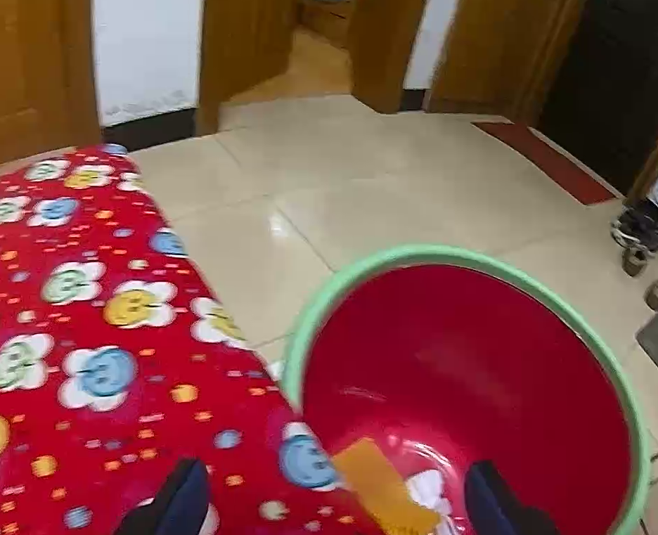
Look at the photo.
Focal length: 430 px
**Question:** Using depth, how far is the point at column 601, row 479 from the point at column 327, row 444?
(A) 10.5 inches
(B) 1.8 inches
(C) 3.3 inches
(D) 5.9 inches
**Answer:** (A) 10.5 inches

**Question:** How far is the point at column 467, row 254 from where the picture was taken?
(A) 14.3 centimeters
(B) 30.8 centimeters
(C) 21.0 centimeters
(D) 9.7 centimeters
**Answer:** (B) 30.8 centimeters

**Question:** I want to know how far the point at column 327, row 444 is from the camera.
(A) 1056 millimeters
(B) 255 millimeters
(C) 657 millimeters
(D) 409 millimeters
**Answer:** (D) 409 millimeters

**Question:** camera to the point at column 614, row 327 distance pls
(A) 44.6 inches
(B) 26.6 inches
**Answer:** (A) 44.6 inches

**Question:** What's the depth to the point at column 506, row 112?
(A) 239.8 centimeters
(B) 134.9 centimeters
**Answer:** (A) 239.8 centimeters

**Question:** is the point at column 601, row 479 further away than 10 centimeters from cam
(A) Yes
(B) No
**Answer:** (A) Yes

